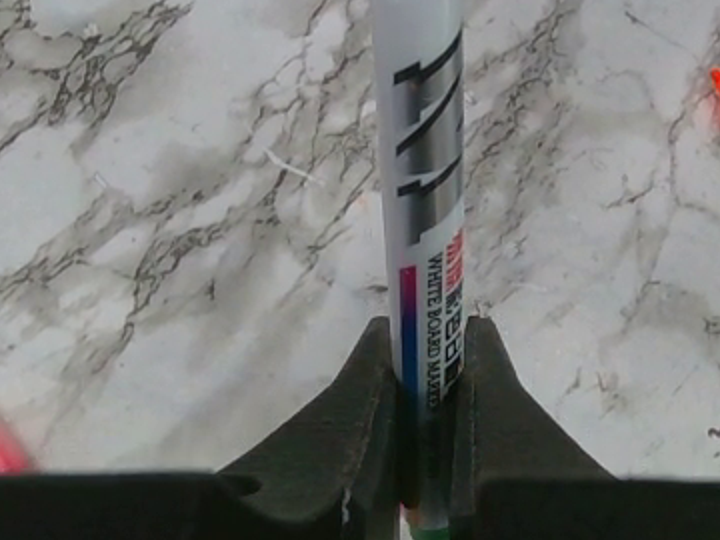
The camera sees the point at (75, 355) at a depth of twenty-nine centimetres.
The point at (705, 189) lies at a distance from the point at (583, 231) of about seven centimetres.
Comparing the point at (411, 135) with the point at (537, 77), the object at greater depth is the point at (537, 77).
